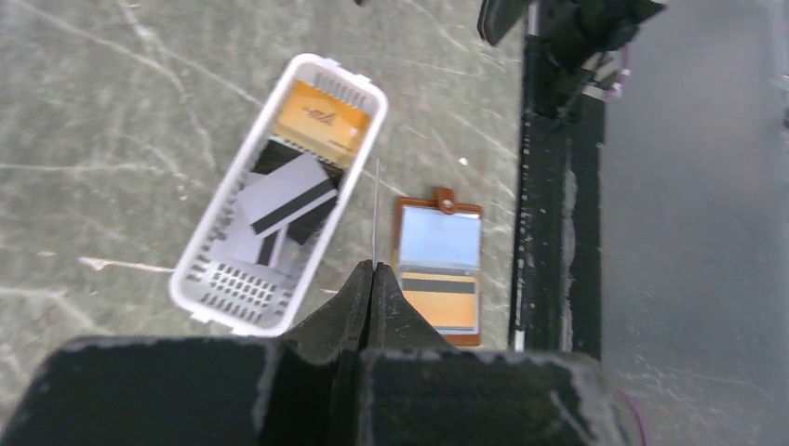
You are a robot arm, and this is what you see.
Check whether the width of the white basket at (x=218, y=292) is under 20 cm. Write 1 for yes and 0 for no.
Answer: 1
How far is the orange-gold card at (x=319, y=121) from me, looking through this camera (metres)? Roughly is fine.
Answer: roughly 0.42 m
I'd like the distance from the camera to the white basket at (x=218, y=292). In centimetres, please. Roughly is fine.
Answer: roughly 38 cm
